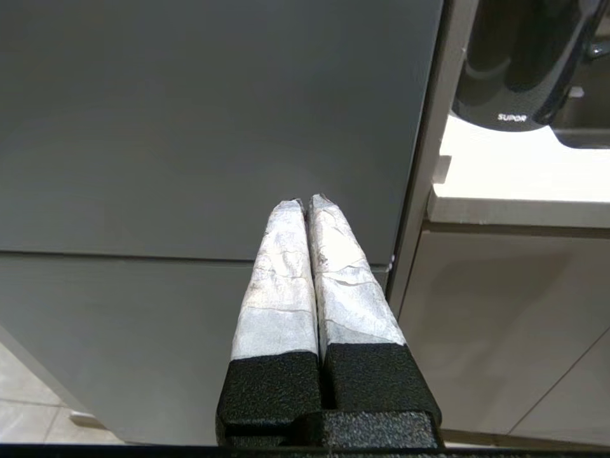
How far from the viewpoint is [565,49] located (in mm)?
522

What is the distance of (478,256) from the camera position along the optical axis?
58.6 cm

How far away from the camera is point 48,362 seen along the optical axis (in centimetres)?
72.6

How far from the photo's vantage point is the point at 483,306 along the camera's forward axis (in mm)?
670

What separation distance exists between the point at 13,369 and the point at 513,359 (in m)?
1.378

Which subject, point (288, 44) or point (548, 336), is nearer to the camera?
point (288, 44)

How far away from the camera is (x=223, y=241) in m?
0.461

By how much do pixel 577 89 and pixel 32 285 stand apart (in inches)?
30.83

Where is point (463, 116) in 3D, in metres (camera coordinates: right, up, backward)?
(0.221, 0.158, -0.604)

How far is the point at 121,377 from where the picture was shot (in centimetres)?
75.0

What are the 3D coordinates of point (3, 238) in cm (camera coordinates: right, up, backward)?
(-36.9, -1.1, -47.0)

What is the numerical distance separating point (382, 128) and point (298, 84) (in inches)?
3.17

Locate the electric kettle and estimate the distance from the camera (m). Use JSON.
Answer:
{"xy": [515, 60], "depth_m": 0.528}

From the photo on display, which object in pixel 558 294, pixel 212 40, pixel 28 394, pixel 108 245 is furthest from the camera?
pixel 28 394

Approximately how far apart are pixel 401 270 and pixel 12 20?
0.528 meters

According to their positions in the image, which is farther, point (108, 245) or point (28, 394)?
point (28, 394)

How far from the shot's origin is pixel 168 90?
329mm

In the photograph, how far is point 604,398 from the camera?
87.2cm
